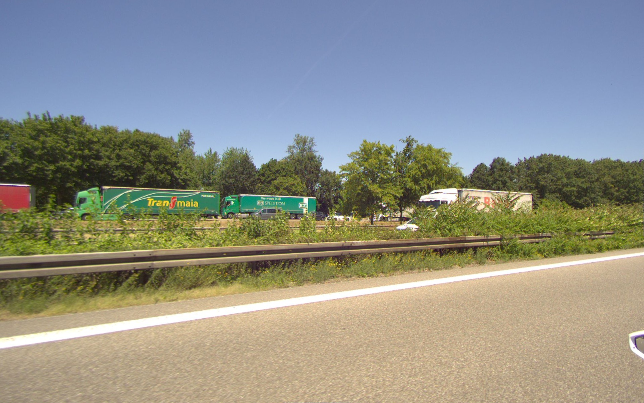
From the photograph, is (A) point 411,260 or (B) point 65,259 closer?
(B) point 65,259

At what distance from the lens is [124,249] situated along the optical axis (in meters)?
5.20

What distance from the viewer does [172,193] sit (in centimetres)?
4359

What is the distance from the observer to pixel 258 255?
6.42 meters

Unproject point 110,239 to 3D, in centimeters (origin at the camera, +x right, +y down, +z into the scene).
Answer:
(-419, 67, 646)

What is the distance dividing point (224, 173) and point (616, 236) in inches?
2739

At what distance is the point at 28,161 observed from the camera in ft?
145

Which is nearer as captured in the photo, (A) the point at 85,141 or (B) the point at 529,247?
(B) the point at 529,247

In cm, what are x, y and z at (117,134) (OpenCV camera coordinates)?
(-3181, -1023, 5070)

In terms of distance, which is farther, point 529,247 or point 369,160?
point 369,160

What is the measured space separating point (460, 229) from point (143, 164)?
53271mm

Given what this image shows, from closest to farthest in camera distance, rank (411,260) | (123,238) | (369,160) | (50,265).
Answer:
(50,265), (123,238), (411,260), (369,160)

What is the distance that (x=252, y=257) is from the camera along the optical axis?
6.29 metres

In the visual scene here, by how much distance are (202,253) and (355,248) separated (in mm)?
3346

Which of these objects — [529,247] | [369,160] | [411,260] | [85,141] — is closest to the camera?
[411,260]

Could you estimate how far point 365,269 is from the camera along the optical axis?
7.33 metres

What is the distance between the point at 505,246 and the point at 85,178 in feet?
185

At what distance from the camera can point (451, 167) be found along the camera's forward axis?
40.3 m

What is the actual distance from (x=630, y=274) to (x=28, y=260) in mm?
11644

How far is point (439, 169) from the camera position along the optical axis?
4014 centimetres

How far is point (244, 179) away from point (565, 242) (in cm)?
6820

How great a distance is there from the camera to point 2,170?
43.6m

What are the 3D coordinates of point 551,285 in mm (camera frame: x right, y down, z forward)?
(4421, 1528, 6438)
